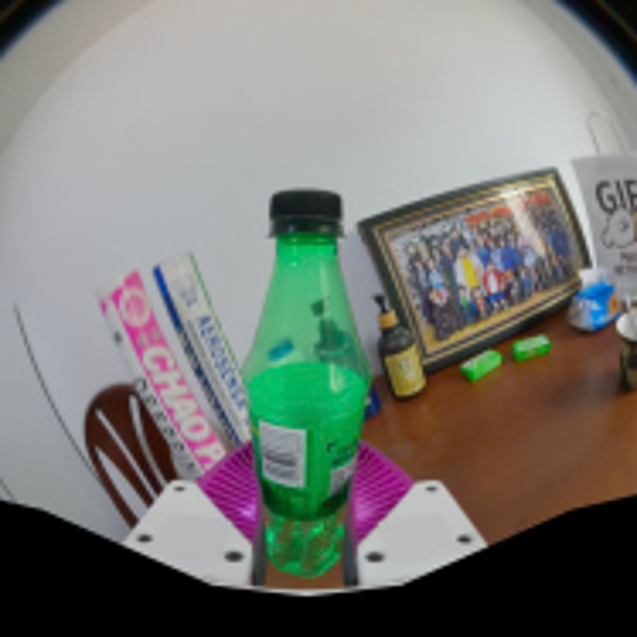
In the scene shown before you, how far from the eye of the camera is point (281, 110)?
591 mm

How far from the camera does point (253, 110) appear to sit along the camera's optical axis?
0.590 meters

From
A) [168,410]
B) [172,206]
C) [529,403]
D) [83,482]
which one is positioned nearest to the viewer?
[168,410]

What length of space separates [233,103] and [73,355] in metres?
0.908

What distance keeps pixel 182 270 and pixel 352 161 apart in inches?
18.07

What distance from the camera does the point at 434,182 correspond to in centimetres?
61.8

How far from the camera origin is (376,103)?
0.583 m

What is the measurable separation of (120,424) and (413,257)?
822 mm

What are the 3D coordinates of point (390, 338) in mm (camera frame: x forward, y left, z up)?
(530, -130, -36)

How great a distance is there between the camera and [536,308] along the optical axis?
565mm

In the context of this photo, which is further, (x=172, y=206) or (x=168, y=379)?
(x=172, y=206)

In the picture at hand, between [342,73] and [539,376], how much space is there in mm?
814

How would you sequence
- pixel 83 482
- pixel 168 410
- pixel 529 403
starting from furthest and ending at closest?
pixel 83 482 > pixel 529 403 > pixel 168 410

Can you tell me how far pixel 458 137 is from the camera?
591 mm

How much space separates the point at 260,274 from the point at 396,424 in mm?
432

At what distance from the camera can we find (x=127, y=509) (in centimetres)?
59.9

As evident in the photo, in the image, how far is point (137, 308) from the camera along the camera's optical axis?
315 mm

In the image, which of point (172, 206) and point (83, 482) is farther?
point (83, 482)

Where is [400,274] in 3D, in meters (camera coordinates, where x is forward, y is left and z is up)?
(0.601, -0.170, 0.093)

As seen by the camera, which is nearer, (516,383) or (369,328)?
(516,383)

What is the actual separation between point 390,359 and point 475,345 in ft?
0.710

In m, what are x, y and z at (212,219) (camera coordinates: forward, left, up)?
(0.645, 0.246, 0.234)

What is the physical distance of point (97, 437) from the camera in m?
0.601
